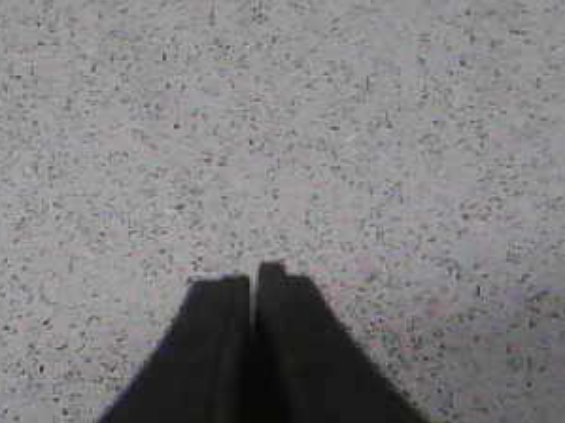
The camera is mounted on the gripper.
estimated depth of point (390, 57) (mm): 363
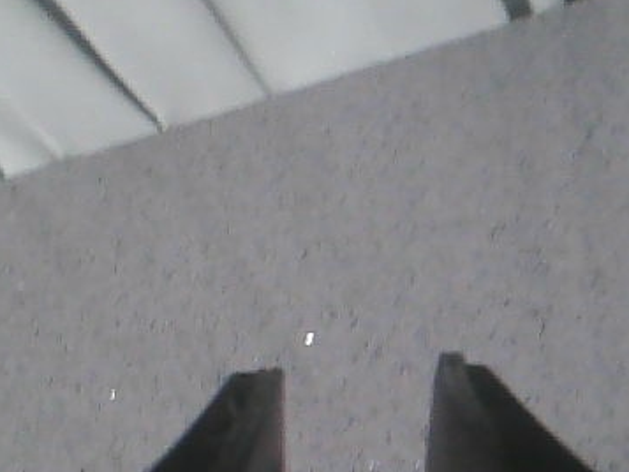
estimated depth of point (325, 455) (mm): 481
